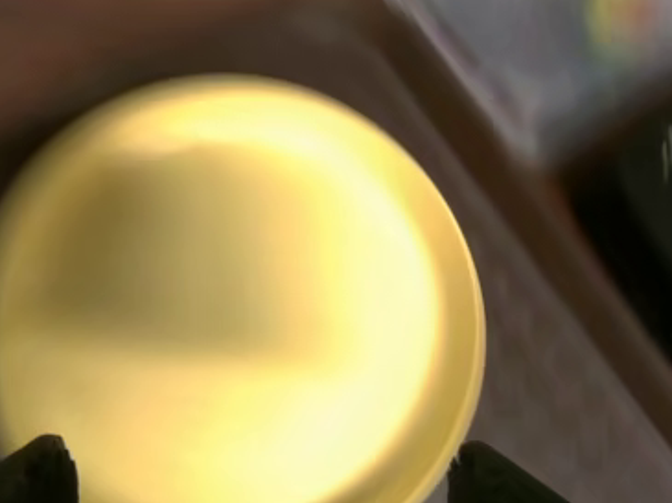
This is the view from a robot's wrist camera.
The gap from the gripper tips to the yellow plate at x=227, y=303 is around 15 centimeters.
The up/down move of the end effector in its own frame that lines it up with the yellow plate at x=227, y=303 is 5 centimeters down.
